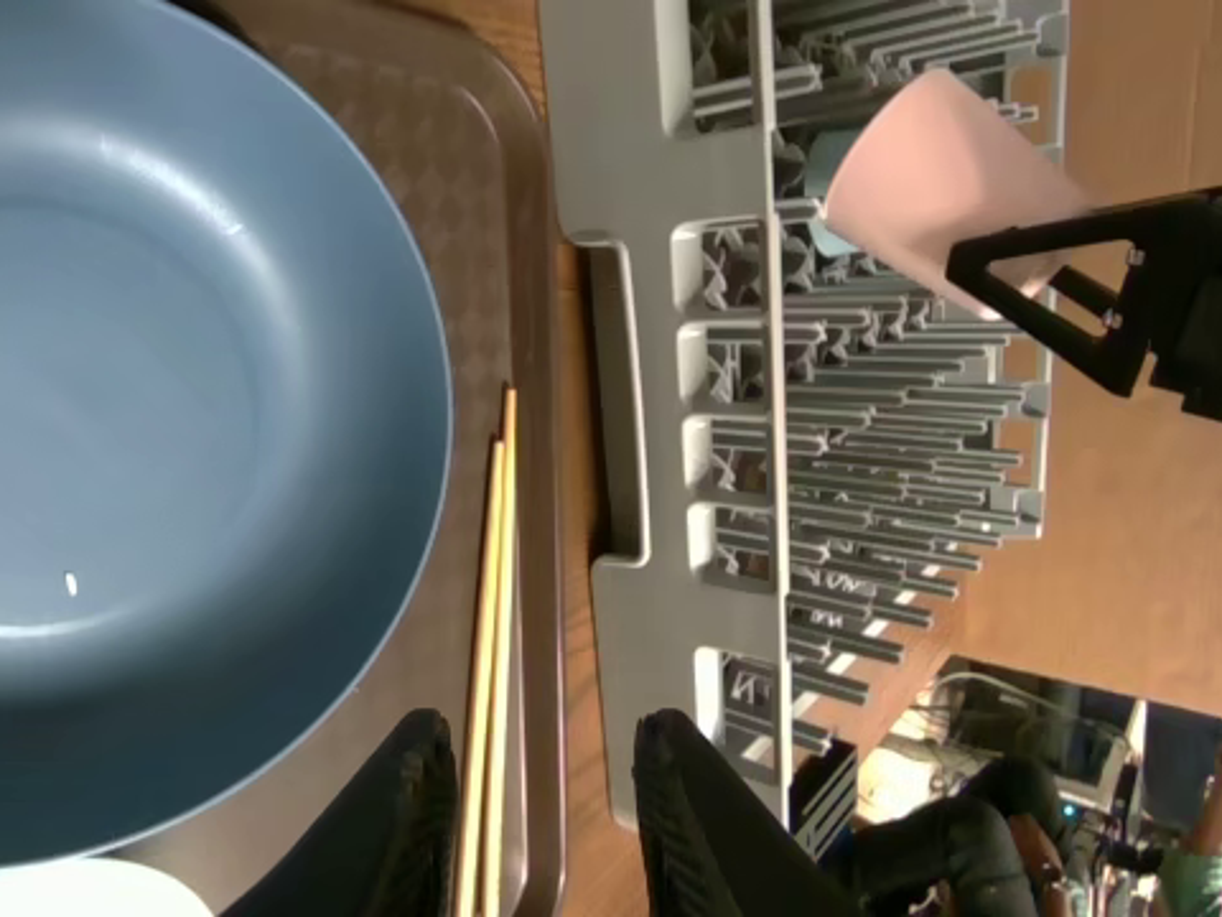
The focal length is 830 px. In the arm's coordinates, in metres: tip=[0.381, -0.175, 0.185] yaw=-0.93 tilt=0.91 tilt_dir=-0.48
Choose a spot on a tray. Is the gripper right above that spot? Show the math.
Tray: pixel (426, 100)
Spot straight below the gripper: (12, 531)
Error right in the picture ≈ 0.140 m
Error up in the picture ≈ 0.141 m
Picture right, in the arm's axes = (cos(yaw), sin(yaw)) = (cos(-0.93), sin(-0.93)) = (0.598, -0.802)
Picture up, in the arm's axes = (-sin(yaw), cos(yaw)) = (0.802, 0.598)
Move = error right * picture right + error up * picture up = 0.140 * (0.598, -0.802) + 0.141 * (0.802, 0.598) = (0.197, -0.028) m
Goal = tip + move = (0.381, -0.175) + (0.197, -0.028) = (0.578, -0.203) m
Length of the move = sqrt(0.197^2 + (-0.028)^2) = 0.199 m
Lined up (within 0.02 m)? 0.199 >= 0.02, so no
